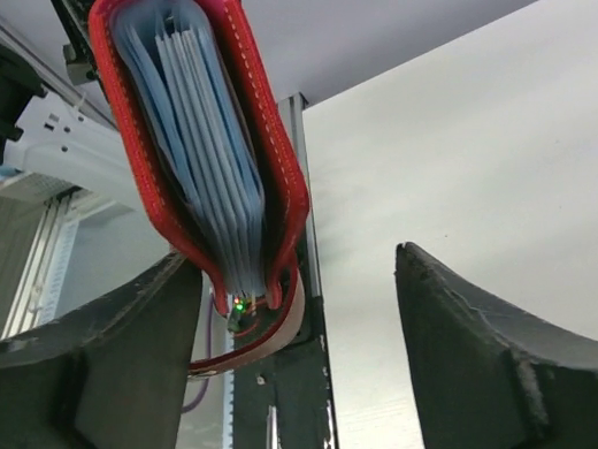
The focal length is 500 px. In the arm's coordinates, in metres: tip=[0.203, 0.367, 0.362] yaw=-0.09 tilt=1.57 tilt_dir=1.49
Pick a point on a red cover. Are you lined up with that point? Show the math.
Red cover: pixel (286, 196)
Spot straight below the gripper: (298, 251)
Gap right in the picture ≈ 0.018 m, ignoring height (the point only appears left of the landing spot because of the viewpoint)
Gap up in the picture ≈ -0.012 m, ignoring height (the point only appears above the landing spot because of the viewpoint)
Picture right, in the arm's axes = (cos(yaw), sin(yaw)) = (cos(-0.09), sin(-0.09)) = (0.996, -0.090)
Picture up, in the arm's axes = (-sin(yaw), cos(yaw)) = (0.090, 0.996)
Move = gap right × picture right + gap up × picture up = 0.018 × (0.996, -0.090) + (-0.012) × (0.090, 0.996) = (0.017, -0.014) m
Goal = tip + move = (0.203, 0.367) + (0.017, -0.014) = (0.220, 0.353) m
Length of the move = √(0.017² + (-0.014)²) = 0.022 m
Lined up (within 0.02 m)? 0.022 ≥ 0.02, so no
